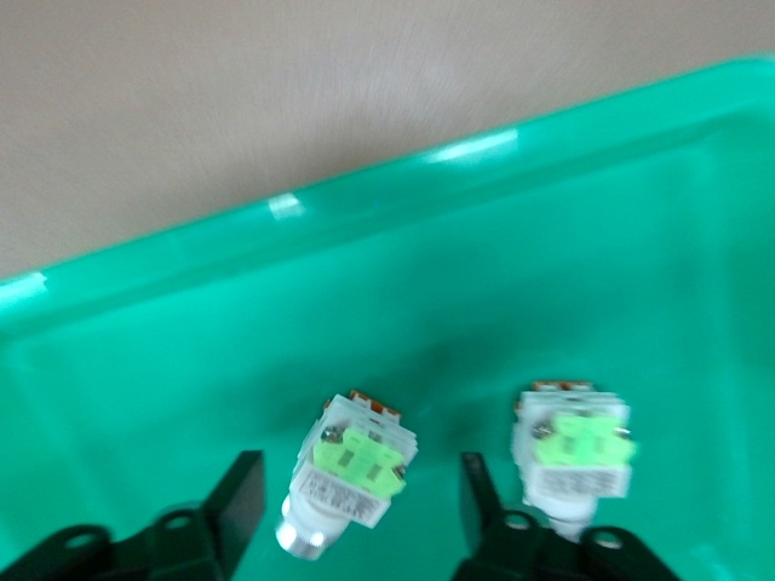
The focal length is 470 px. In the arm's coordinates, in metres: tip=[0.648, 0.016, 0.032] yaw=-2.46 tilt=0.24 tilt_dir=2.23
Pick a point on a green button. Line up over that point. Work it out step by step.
Green button: pixel (350, 467)
Where the gripper would land: (361, 473)
Offset right in the image ≈ -0.004 m
Offset up in the image ≈ 0.003 m
Image right, in the arm's axes = (cos(yaw), sin(yaw)) = (cos(-2.46), sin(-2.46)) = (-0.777, -0.630)
Image up, in the arm's axes = (-sin(yaw), cos(yaw)) = (0.630, -0.777)
Move = offset right · image right + offset up · image up = -0.004 · (-0.777, -0.630) + 0.003 · (0.630, -0.777) = (0.005, 0.000) m
New position = tip + move = (0.648, 0.016) + (0.005, 0.000) = (0.653, 0.016) m
Distance to move = √(0.005² + 0.000²) = 0.005 m
Lined up before the move (within 0.02 m)? 0.005 < 0.02, so yes
